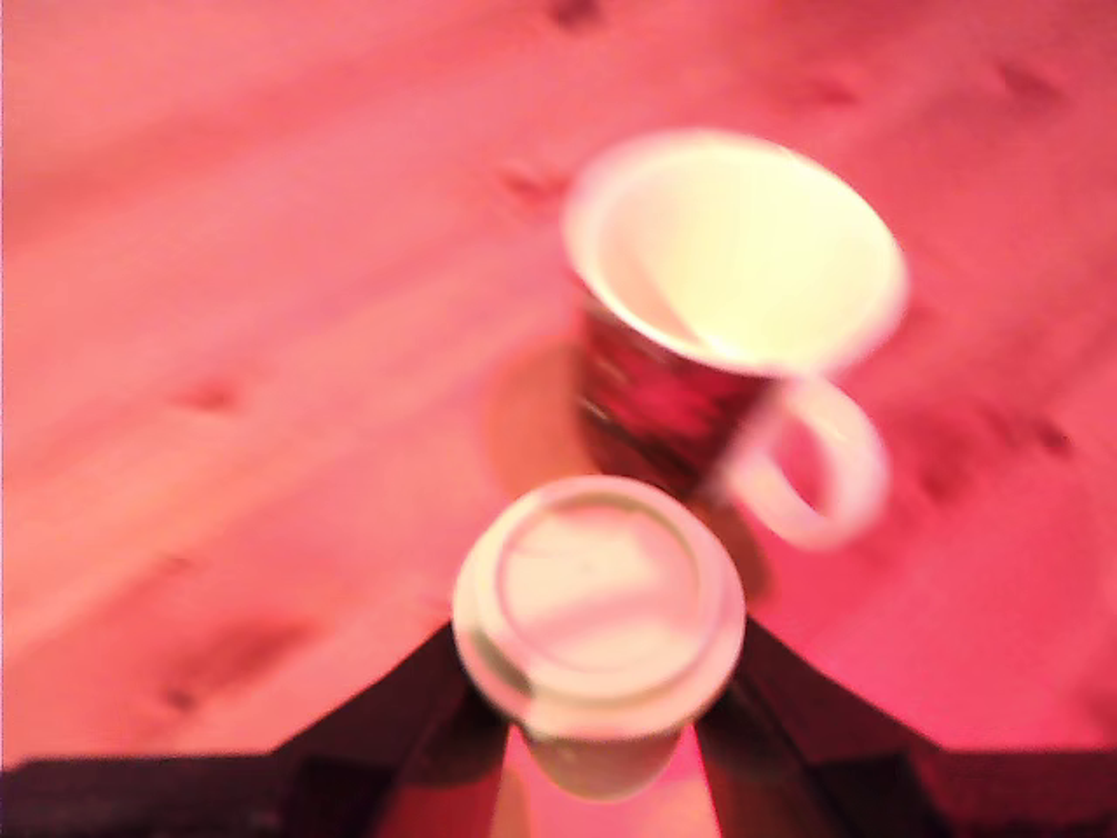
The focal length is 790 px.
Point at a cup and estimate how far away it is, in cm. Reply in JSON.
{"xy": [599, 620], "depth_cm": 9.1}
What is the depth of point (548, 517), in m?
0.10
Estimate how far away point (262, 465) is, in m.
0.24
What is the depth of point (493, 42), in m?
0.37
